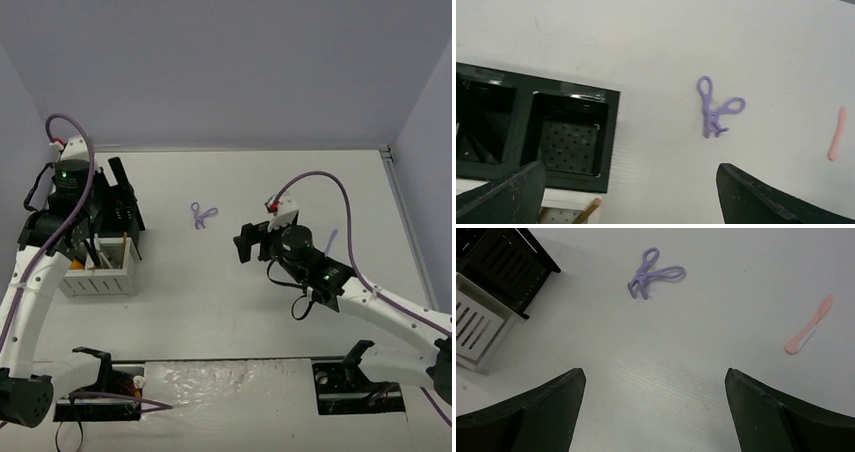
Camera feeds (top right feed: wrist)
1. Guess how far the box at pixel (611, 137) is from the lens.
305mm.
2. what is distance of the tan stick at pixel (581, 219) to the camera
291mm.
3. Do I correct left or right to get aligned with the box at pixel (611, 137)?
Left.
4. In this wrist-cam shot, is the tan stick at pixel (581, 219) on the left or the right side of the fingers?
Left.
